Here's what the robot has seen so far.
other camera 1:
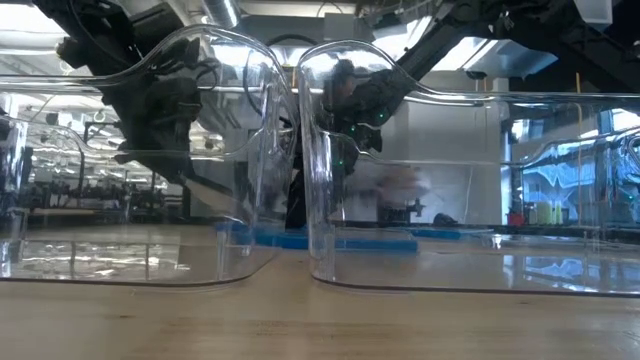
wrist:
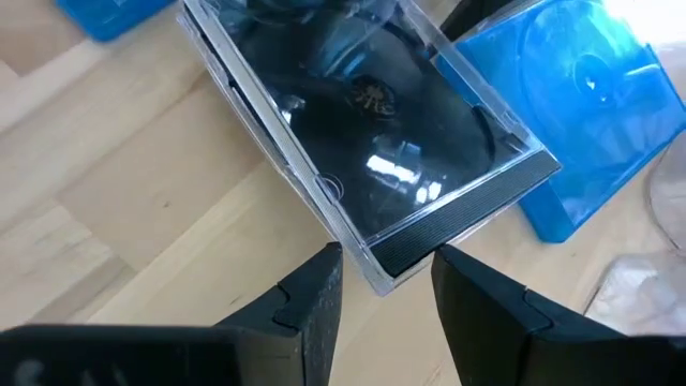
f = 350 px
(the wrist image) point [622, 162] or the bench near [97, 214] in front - the bench near [97, 214]
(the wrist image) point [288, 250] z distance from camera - 17.3 centimetres
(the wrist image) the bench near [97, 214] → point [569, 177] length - 24.8 centimetres
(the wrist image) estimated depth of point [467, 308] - 7.6 centimetres
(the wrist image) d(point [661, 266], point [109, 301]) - 35.6 centimetres
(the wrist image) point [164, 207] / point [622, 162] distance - 26.4 centimetres
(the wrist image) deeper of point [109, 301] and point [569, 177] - point [569, 177]
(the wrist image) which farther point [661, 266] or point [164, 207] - point [661, 266]
